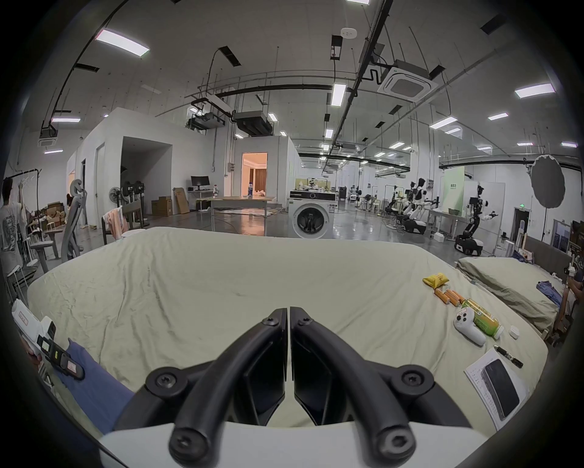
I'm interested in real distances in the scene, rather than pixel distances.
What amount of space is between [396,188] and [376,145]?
2.456 m

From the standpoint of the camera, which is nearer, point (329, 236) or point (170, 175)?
point (329, 236)

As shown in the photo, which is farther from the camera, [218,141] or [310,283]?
[218,141]

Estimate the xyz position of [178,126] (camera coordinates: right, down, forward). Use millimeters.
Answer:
(-3834, -3608, 4236)

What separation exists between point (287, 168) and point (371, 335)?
7234 millimetres

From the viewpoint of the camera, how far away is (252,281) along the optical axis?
54.1cm

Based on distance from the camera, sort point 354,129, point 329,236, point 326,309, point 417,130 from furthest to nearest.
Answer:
1. point 354,129
2. point 417,130
3. point 329,236
4. point 326,309

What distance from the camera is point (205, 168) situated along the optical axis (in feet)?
20.092

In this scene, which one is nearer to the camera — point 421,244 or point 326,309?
point 326,309

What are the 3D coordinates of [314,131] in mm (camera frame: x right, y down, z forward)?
(1154, -5346, 7962)

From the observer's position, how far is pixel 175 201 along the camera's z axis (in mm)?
4878

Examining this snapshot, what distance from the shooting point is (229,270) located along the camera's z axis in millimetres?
599

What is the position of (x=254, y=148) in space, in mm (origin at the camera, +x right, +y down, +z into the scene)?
(-1614, -3637, 6645)

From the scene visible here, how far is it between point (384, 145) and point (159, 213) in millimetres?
10087

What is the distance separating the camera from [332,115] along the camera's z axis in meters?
7.477

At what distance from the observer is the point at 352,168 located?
743.1cm

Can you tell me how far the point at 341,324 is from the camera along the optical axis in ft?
1.204

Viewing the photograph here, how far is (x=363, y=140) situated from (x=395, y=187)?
3033 mm

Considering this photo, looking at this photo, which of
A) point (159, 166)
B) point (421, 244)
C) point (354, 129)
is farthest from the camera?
point (354, 129)

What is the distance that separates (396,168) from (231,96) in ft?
26.396

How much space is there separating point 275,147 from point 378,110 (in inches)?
211.72

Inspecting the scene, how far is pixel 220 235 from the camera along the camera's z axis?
102.0 centimetres

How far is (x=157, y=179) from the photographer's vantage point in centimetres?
455.4
